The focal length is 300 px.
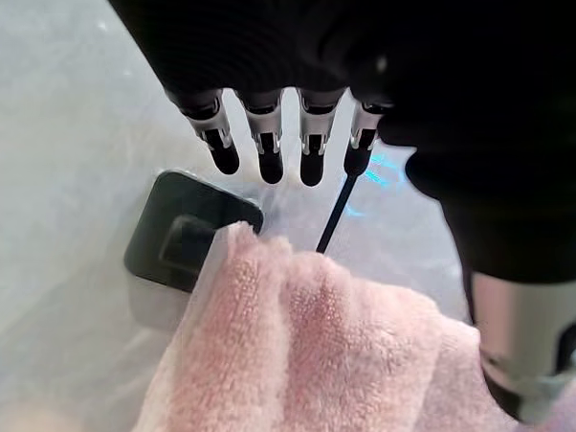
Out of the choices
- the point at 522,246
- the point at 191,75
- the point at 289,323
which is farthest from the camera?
the point at 289,323

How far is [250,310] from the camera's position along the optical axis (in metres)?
0.119

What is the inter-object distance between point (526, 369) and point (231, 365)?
0.095 meters

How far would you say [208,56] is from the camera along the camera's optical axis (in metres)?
0.069

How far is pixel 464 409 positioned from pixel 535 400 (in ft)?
0.303

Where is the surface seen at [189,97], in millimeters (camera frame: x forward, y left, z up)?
(96, 30, 37)

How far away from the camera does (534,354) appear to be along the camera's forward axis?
0.197 feet

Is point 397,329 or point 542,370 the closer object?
point 542,370

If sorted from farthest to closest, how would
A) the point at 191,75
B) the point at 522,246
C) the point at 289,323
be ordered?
the point at 289,323 → the point at 191,75 → the point at 522,246

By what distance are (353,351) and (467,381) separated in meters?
0.064

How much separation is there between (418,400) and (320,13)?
155mm

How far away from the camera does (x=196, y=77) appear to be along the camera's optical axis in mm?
75

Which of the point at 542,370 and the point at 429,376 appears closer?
the point at 542,370

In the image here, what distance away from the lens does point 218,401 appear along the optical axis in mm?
113

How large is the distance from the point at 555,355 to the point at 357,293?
81mm

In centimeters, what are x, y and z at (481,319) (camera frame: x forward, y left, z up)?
(6.5, -4.3, -2.3)

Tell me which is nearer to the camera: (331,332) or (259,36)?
(259,36)

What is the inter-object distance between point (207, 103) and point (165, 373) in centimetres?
10.5

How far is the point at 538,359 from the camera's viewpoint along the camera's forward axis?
0.060 meters

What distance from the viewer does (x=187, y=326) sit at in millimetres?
123

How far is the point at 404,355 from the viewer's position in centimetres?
13.5

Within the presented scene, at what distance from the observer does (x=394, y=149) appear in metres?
0.195

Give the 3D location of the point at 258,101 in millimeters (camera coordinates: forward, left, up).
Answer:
(114, 11, 42)
